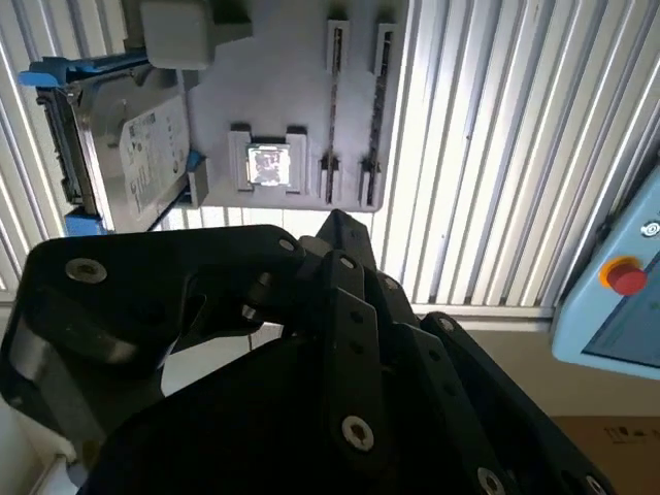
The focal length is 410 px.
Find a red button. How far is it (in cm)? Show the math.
Position in the image: (626, 278)
Edge pixels: (615, 267), (639, 291)
Size in pixels = √((639 − 615)² + (291 − 267)²) = 34 px
Physical size ≈ 2.9 cm
Distance = focal length × physical size / size in pixels = 410 × 2.9 / 34 = 35.0 cm
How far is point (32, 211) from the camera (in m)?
0.386
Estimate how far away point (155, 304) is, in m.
0.074
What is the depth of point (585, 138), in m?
0.357
